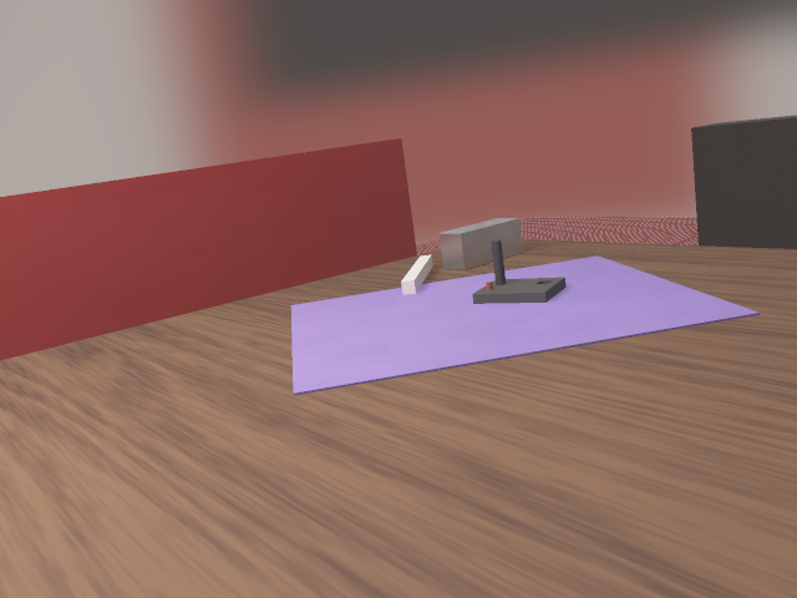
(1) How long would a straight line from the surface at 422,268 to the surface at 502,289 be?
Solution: About 16.6 centimetres
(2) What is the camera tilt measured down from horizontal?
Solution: About 12 degrees
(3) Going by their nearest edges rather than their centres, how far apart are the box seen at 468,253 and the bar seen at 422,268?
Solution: About 1.5 centimetres
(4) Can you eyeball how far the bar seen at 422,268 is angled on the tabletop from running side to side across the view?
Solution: About 81 degrees
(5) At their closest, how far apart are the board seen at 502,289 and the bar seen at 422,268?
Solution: About 8.5 centimetres
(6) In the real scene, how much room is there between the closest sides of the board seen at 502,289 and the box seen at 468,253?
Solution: About 13.4 centimetres
